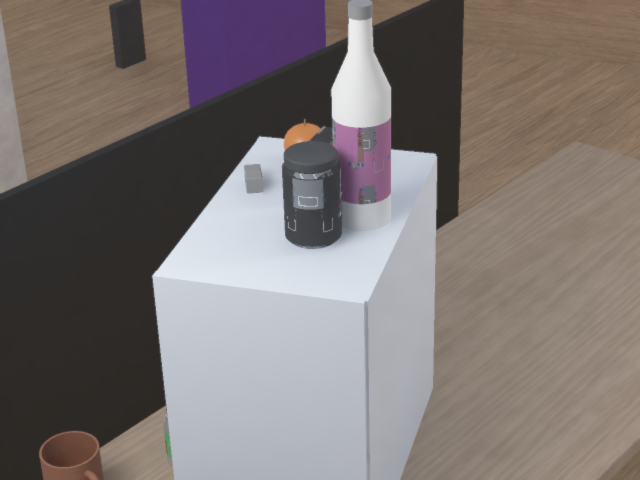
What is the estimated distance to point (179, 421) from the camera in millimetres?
1733

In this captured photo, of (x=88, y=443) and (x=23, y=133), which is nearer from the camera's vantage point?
(x=88, y=443)

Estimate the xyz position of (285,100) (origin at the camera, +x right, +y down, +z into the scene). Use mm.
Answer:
(-69, -279, 2590)

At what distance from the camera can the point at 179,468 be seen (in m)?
1.775

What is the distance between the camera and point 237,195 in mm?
1811

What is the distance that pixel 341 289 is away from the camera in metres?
1.586

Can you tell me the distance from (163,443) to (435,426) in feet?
1.391

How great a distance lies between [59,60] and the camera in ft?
16.999

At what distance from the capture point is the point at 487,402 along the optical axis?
2072 millimetres

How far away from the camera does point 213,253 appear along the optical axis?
5.484ft

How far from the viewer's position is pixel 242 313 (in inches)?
63.57

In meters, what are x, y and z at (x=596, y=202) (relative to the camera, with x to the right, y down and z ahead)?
(0.566, -0.077, 2.651)

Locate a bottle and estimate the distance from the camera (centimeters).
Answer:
(362,127), 163.8 centimeters

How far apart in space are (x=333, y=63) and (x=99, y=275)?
2.266 feet

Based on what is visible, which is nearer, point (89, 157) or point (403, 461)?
point (403, 461)

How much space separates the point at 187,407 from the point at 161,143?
762 mm

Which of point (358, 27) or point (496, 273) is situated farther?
point (496, 273)

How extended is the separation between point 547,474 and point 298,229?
1.879 feet
